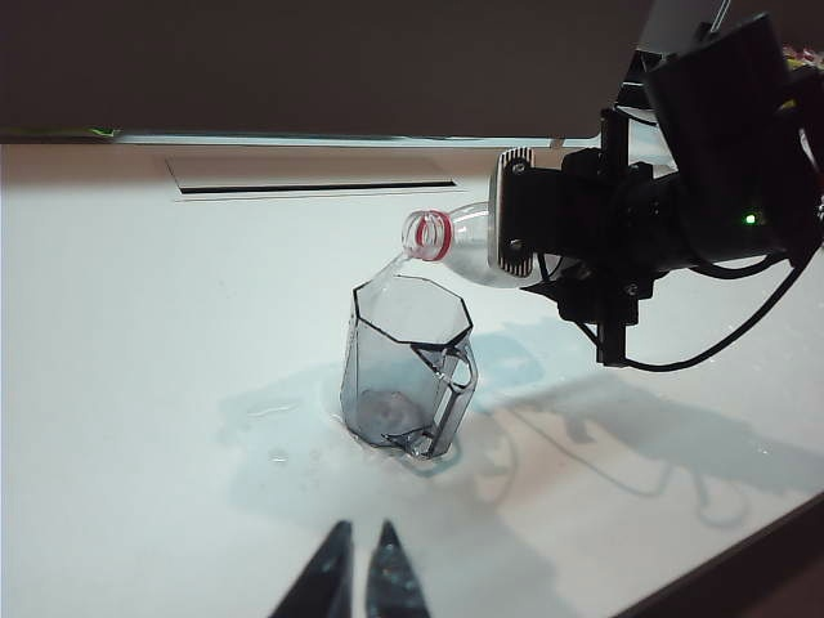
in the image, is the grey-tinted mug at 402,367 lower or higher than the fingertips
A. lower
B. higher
B
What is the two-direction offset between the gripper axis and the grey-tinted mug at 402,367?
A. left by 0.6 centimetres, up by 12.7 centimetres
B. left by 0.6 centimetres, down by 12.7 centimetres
B
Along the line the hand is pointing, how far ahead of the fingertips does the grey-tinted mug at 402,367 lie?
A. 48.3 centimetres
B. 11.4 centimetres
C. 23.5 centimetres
C
